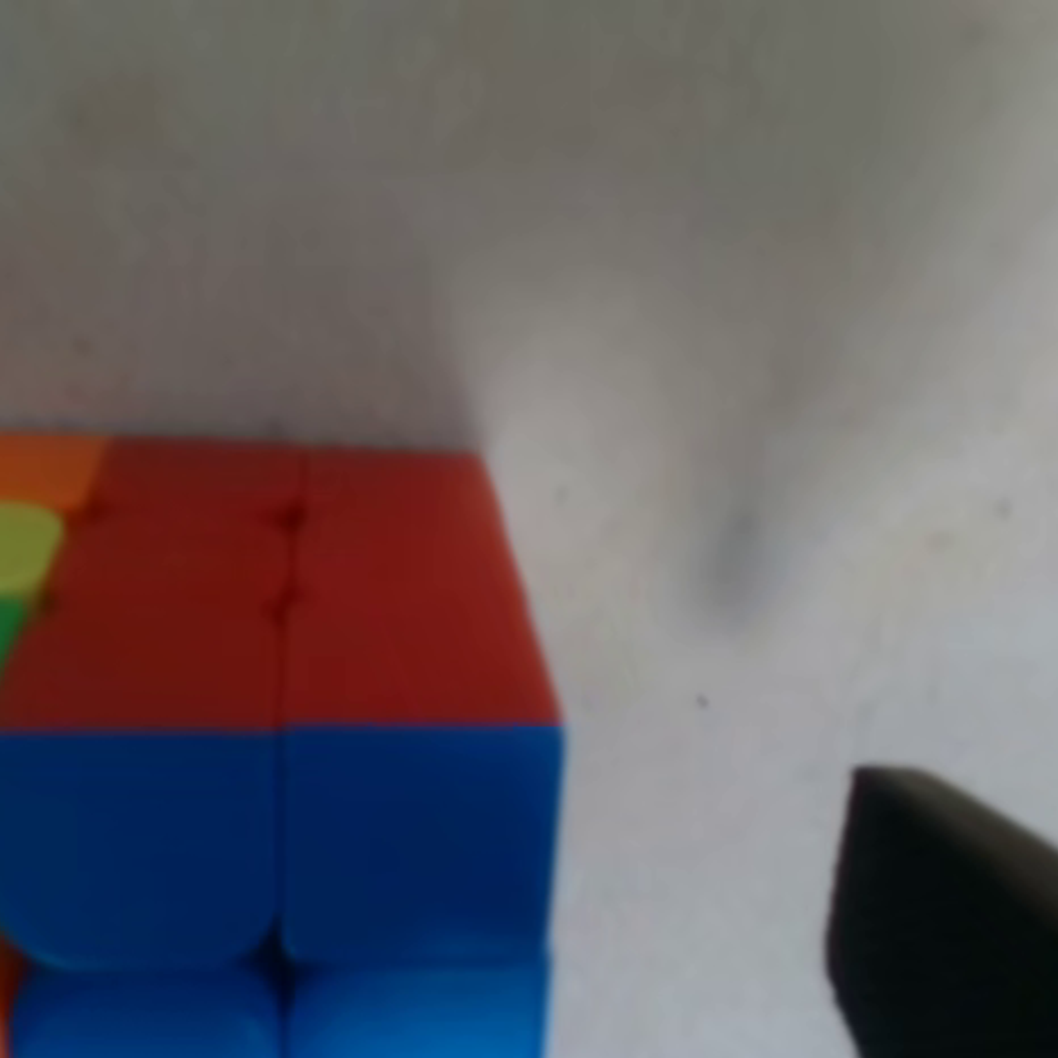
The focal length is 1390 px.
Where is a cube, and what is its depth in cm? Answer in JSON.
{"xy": [437, 1027], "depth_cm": 10.3}
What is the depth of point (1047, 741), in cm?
16.4
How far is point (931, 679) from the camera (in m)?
0.160
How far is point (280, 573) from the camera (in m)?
0.115
